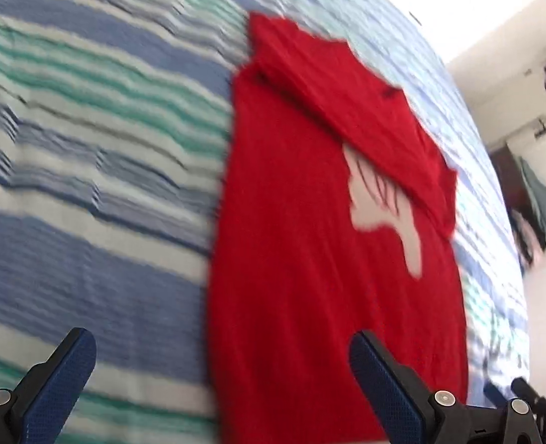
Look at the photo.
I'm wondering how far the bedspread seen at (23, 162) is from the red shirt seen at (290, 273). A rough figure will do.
Approximately 17 centimetres.
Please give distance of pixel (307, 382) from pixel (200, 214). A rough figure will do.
Approximately 12 centimetres.
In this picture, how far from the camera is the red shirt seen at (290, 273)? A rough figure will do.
Approximately 19 centimetres.
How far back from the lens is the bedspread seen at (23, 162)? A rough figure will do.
Approximately 12 centimetres.
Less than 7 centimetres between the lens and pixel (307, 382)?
No.
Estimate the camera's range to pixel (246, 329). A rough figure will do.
Approximately 16 centimetres.
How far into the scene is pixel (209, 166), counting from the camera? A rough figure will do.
Approximately 19 centimetres.
